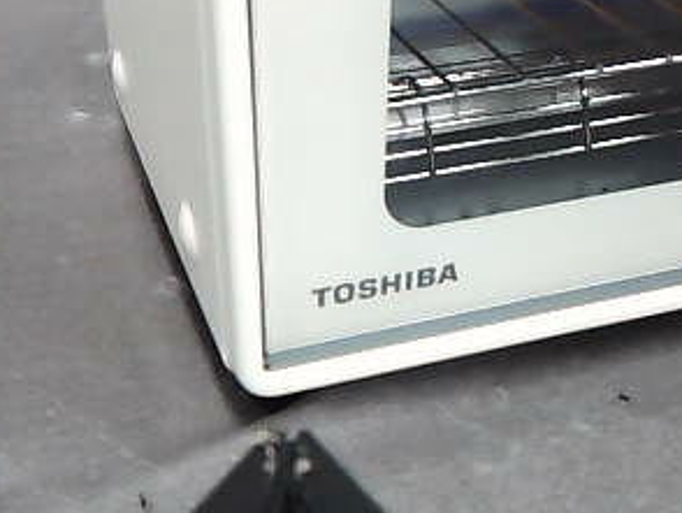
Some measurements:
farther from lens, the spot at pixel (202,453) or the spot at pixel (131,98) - the spot at pixel (131,98)
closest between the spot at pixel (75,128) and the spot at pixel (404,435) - the spot at pixel (404,435)
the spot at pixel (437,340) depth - 288 mm
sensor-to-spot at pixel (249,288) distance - 260 mm
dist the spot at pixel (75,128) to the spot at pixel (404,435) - 244 mm
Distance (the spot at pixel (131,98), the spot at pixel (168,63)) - 102 mm
